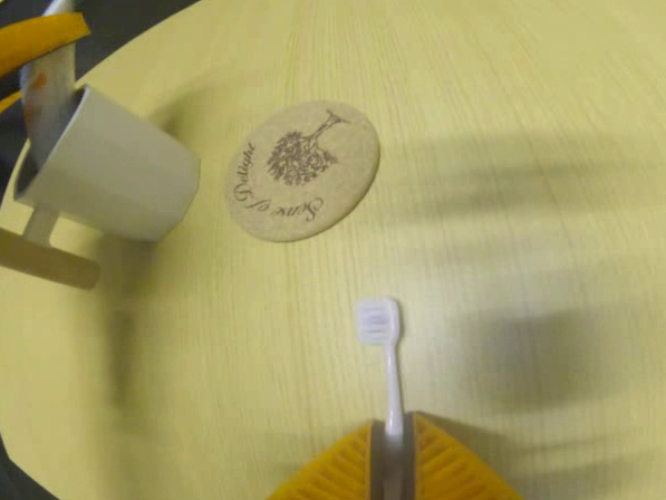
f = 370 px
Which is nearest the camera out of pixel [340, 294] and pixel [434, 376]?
Pixel [434, 376] is closer.

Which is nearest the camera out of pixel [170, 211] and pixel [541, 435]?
Pixel [541, 435] is closer.

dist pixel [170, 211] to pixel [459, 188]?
16.6 cm or so.

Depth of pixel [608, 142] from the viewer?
Roughly 14.6 cm.

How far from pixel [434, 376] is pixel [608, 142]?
Roughly 16.3 cm.

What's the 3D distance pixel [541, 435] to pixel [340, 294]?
~11.5 cm

